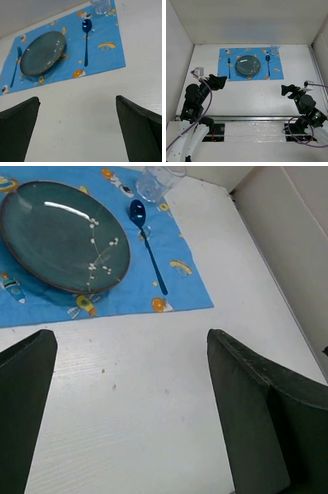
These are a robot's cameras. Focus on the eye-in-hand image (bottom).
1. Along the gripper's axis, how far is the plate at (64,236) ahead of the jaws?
About 33.8 centimeters along the axis.
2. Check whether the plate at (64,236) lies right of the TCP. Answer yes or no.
no
